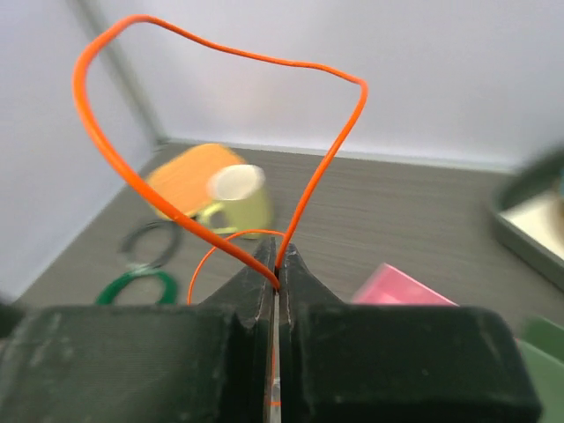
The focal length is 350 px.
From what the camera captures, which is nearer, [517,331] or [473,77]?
[517,331]

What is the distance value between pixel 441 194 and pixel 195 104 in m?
0.564

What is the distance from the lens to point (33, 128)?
66.8 cm

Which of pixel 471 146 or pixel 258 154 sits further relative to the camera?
pixel 258 154

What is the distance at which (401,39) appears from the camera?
52.8cm

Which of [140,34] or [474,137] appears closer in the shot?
[474,137]

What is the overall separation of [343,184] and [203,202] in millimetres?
272

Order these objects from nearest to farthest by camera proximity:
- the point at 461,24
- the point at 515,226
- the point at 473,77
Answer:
the point at 515,226 → the point at 461,24 → the point at 473,77

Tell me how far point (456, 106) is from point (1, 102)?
797 mm

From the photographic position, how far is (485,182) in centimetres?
57.2

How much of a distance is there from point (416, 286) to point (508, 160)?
358 mm

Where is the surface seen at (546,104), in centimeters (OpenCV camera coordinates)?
(39.7, -16.1, 51.4)

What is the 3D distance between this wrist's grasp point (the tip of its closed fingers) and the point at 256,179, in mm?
393

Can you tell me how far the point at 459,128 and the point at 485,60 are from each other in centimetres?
12.0

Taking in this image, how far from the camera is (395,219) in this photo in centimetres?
56.1

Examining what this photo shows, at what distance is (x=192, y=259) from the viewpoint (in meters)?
0.597

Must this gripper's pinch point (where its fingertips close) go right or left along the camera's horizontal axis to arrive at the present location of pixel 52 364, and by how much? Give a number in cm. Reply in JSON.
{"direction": "left", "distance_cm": 1.8}

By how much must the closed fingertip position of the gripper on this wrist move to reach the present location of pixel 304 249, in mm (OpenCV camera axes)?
(37, 45, 410)

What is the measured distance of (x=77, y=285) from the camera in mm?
614

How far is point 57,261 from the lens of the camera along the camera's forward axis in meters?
0.672

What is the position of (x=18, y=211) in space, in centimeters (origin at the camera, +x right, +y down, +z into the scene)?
(-51.6, 0.0, 66.6)

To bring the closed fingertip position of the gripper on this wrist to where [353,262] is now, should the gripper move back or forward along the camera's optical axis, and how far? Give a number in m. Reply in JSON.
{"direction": "forward", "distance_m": 0.374}

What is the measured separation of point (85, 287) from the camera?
23.86 inches

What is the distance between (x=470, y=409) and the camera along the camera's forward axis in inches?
1.15

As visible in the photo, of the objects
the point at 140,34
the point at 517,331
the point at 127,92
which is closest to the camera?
the point at 517,331

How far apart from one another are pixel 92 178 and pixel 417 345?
890mm

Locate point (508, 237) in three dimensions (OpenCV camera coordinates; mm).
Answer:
(299, 35, 455)
